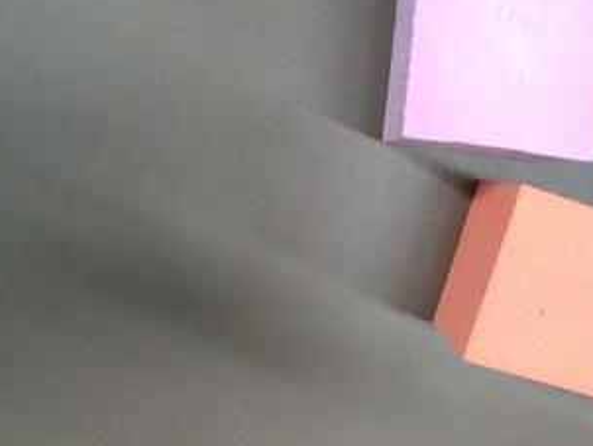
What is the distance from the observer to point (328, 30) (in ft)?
0.972

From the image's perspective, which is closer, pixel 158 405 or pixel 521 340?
pixel 521 340

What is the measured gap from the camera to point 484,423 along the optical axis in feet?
1.004

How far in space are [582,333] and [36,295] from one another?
0.670 ft

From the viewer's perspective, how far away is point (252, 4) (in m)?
0.296

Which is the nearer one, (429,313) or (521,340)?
(521,340)

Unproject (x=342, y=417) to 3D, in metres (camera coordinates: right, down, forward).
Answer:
(0.019, 0.080, 0.307)

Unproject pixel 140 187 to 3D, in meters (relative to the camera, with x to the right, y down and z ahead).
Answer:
(-0.058, -0.013, 0.302)

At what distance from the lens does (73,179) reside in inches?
11.90

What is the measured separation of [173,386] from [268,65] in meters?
0.130

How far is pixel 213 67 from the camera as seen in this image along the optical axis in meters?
0.298

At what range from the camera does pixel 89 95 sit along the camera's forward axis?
30.0cm

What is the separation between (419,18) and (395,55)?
0.041 m

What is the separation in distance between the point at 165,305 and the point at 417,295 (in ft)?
0.326

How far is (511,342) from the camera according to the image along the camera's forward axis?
238mm

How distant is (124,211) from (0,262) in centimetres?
5.1

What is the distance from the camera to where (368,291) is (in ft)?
0.994

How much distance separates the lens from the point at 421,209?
300 mm

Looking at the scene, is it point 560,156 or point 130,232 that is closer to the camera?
point 560,156

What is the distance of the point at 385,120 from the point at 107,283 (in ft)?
0.409

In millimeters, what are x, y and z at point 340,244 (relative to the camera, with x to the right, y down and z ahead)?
(18, 9, 302)
